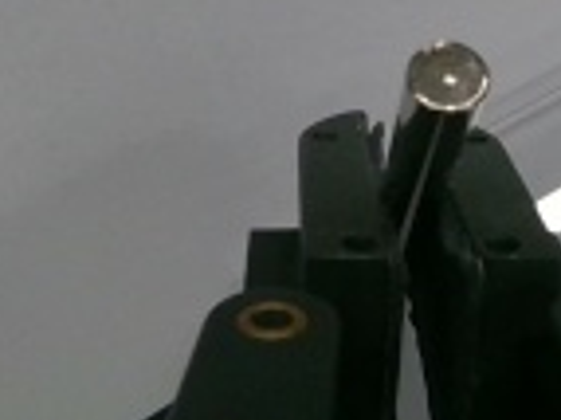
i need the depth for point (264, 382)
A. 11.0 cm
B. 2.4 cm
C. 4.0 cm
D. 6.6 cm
D
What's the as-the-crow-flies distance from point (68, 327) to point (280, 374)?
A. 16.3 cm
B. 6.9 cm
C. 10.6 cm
B
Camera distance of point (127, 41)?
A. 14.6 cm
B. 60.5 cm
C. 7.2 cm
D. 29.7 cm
A
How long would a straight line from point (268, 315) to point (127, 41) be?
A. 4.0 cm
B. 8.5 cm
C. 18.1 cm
B
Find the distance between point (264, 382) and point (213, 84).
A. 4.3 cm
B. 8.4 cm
B
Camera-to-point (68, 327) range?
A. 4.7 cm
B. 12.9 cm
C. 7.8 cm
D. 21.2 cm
B
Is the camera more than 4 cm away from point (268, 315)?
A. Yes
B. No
A
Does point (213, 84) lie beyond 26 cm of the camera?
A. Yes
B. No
B
